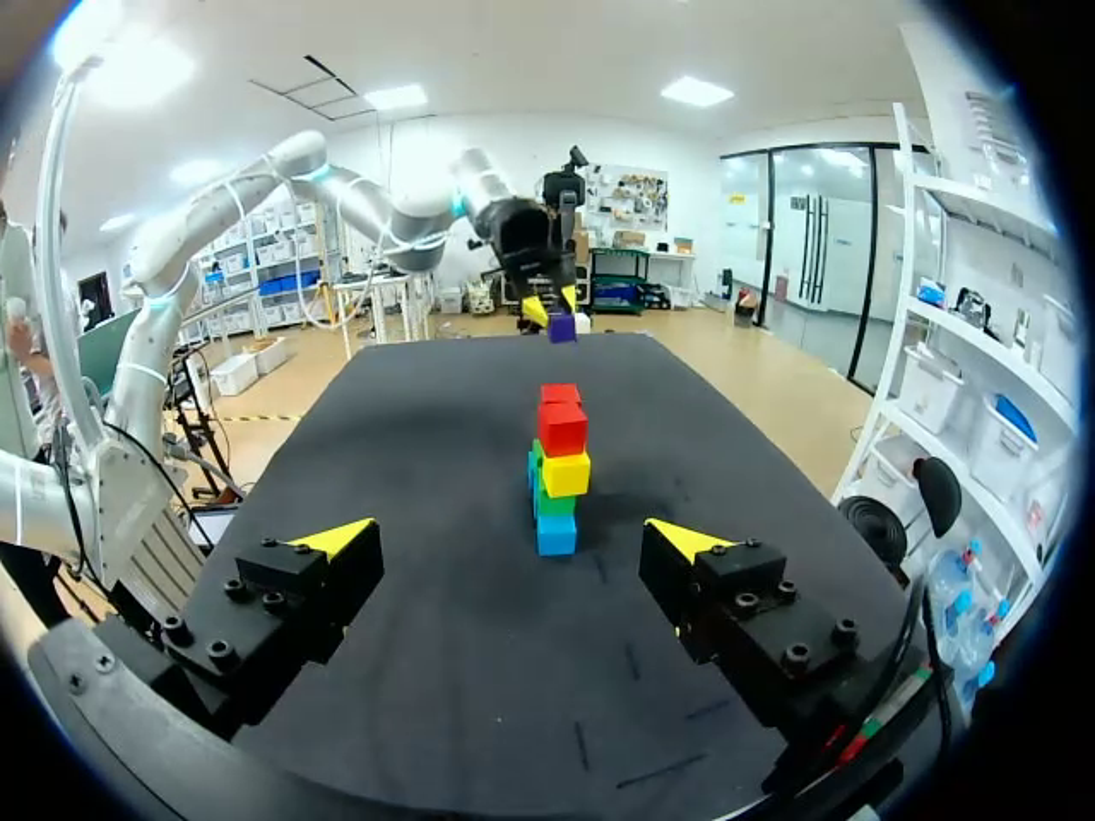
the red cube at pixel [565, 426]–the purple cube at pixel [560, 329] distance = 20 cm
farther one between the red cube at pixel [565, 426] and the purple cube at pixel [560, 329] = the purple cube
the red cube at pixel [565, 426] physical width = 3 cm
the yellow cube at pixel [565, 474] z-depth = 26 cm
